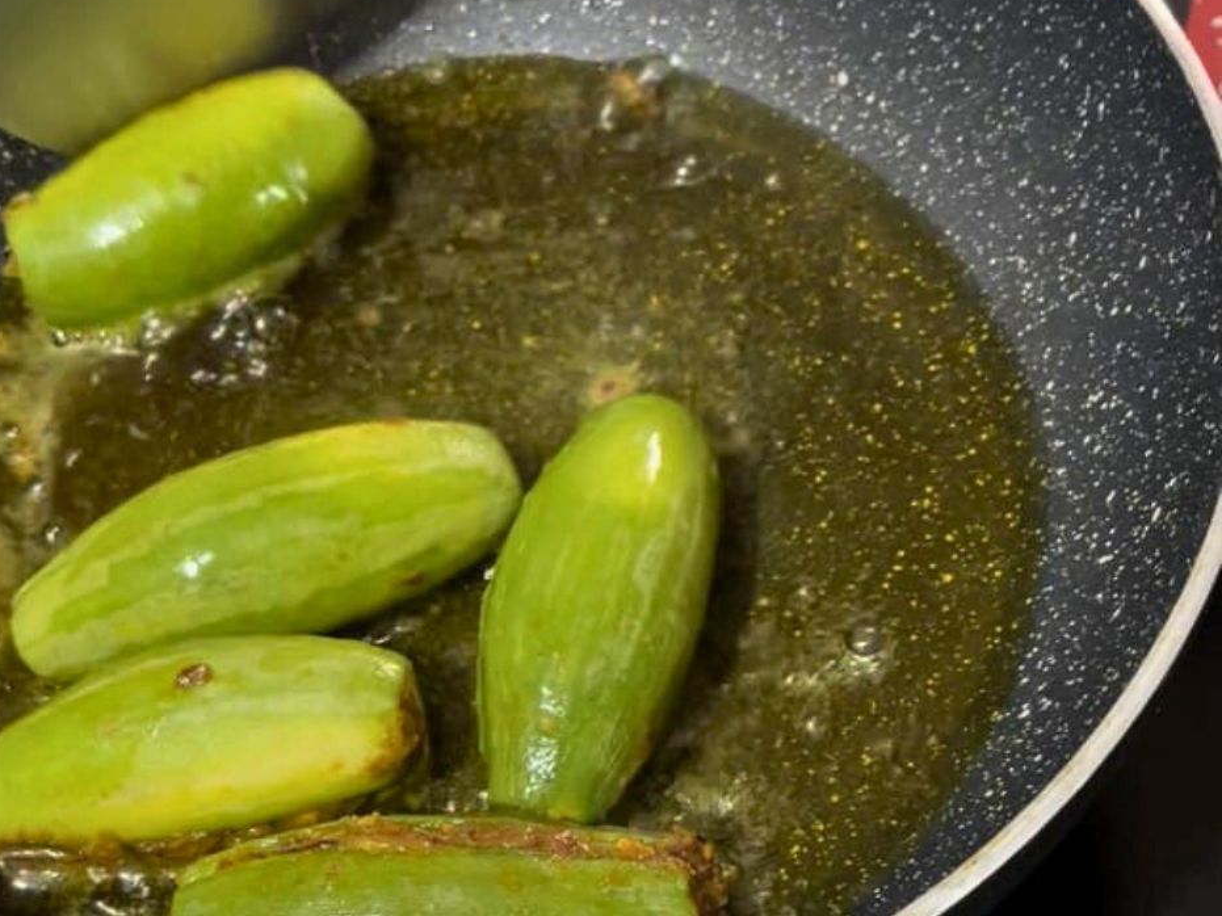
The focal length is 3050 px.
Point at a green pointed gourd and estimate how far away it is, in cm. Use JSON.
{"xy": [271, 543], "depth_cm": 43.7}
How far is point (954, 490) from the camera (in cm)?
46.3
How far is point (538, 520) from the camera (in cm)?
43.8
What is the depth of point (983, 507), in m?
0.46
